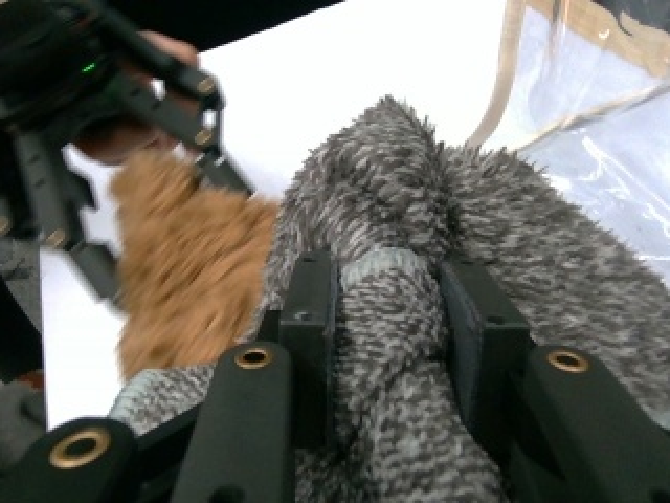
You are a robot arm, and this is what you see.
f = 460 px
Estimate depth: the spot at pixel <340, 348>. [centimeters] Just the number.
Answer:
8.1
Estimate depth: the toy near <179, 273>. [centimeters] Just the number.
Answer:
16.4
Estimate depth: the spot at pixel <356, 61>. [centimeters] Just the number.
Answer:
45.0
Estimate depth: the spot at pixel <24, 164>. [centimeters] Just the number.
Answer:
18.7
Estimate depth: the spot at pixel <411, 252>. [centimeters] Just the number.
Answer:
9.3
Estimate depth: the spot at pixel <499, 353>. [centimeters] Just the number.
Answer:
7.2
